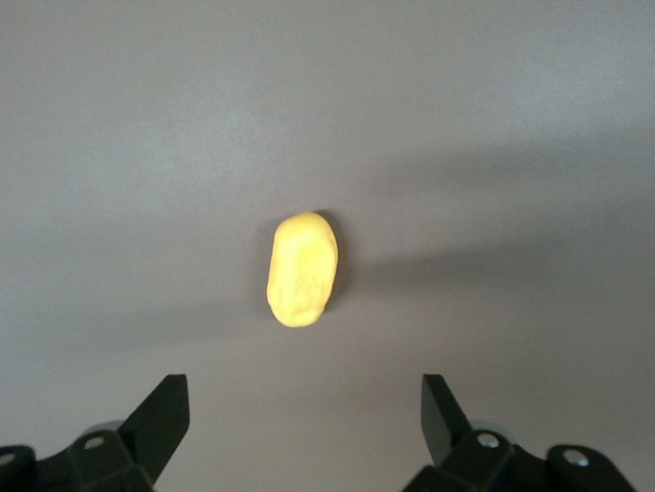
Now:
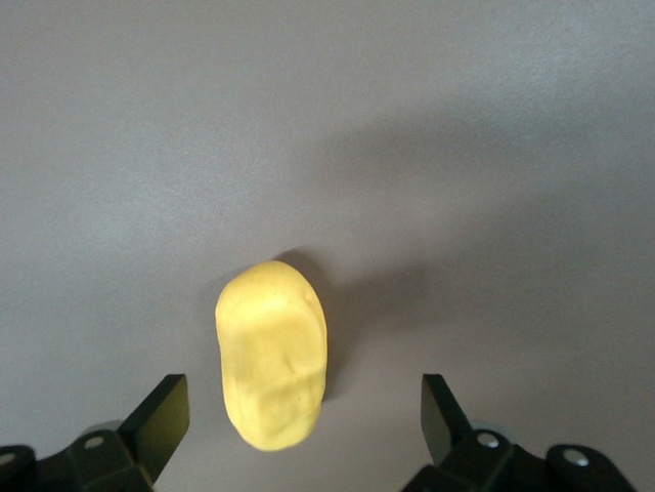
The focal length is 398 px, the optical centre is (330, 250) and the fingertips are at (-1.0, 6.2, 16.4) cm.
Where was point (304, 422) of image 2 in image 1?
[314, 311]
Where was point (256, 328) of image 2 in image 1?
[298, 250]
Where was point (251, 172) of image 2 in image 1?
[307, 155]
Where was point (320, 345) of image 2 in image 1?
[333, 267]
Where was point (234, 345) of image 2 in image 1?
[282, 256]
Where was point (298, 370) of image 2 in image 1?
[317, 278]
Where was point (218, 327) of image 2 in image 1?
[275, 244]
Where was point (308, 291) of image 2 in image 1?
[332, 235]
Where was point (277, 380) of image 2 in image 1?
[304, 282]
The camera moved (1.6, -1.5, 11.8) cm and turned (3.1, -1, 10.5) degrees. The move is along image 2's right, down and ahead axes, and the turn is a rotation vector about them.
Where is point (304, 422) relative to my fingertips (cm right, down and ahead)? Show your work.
In image 1: (314, 311)
Lens distortion: small
Corrected for the turn = (314, 311) rotated by (-3.1, 1, -10.5) degrees = (334, 334)
Parallax in y = 334 − 422 = -88 px
Pixels from centre = 334 − 250 = 84 px
Depth = (focal length × move down − pixels from centre × move ahead) / parallax = (398 × (-1.5) − 84 × 11.8) / (-88) = (-597 − 991.2) / (-88) = -1588.2 / (-88) = 18.0 cm
Right of the camera = (x − centre x) × depth / focal length = (304 − 330) × 18.0 / 398 = -1.2 cm
Down from the camera = (y − centre y) × depth / focal length = (422 − 250) × 18.0 / 398 = 7.8 cm
Offset = (right, down, depth) − fingertips = (-1.2, 7.8, 18.0) − (-1.0, 6.2, 16.4) = (-0.2, 1.6, 1.6) cm
Is that point where the fingertips would close? no
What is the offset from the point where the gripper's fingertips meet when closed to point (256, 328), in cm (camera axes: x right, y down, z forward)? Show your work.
In image 1: (298, 250)
Lens distortion: small
Corrected for the turn = (298, 250) rotated by (-3.1, 1, -10.5) degrees = (307, 277)
Parallax in x = 307 − 256 = 51 px
Pixels from centre = 307 − 330 = -23 px
Depth = (focal length × move right − pixels from centre × move ahead) / parallax = (398 × 1.6 − (-23) × 11.8) / 51 = (636.8 − (-271.4)) / 51 = 908.2 / 51 = 17.8 cm
Right of the camera = (x − centre x) × depth / focal length = (256 − 330) × 17.8 / 398 = -3.3 cm
Down from the camera = (y − centre y) × depth / focal length = (328 − 250) × 17.8 / 398 = 3.5 cm
Offset = (right, down, depth) − fingertips = (-3.3, 3.5, 17.8) − (-1.0, 6.2, 16.4) = (-2.3, -2.7, 1.4) cm
Is that point where the fingertips would close? no
